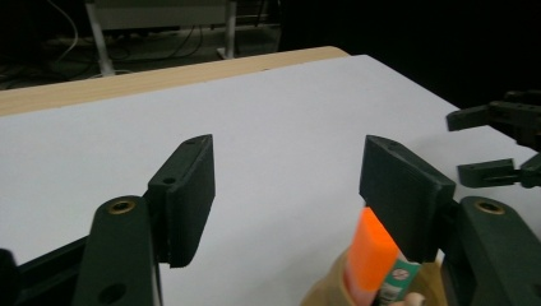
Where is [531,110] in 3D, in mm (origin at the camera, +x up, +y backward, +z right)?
(42, -265, 252)

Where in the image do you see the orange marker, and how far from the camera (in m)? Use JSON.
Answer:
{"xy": [369, 254], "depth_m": 0.129}

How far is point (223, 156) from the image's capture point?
0.333 m

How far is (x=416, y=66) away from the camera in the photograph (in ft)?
3.369

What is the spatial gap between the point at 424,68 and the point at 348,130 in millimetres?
795

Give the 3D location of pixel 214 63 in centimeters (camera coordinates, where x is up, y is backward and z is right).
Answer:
(17.6, -54.0, -10.9)

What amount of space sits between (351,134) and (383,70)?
0.265 m

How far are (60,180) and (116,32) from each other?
1885mm

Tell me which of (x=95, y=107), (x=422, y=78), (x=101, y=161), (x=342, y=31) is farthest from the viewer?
(x=342, y=31)

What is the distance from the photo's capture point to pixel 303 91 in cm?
47.2

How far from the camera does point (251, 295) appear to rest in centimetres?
22.3

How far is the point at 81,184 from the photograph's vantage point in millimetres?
274

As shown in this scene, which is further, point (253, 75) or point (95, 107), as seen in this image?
point (253, 75)

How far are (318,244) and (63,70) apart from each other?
1.723 meters

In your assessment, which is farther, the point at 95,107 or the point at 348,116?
the point at 348,116

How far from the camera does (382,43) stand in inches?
44.30

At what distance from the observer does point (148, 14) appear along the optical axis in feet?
4.815

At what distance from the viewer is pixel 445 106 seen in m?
0.511
